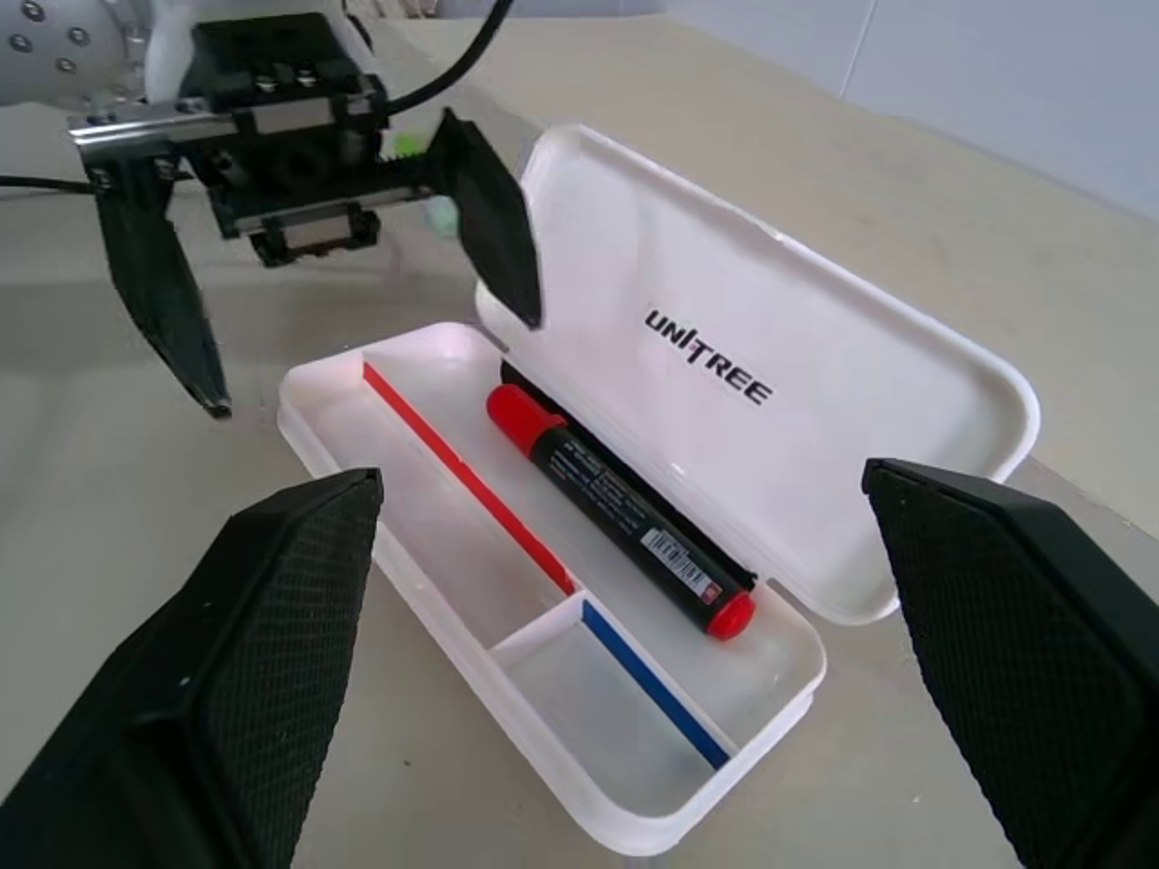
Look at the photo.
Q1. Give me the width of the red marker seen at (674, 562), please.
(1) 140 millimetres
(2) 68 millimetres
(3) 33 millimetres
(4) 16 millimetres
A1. 4

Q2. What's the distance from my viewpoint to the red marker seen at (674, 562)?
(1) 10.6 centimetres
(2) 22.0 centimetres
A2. 2

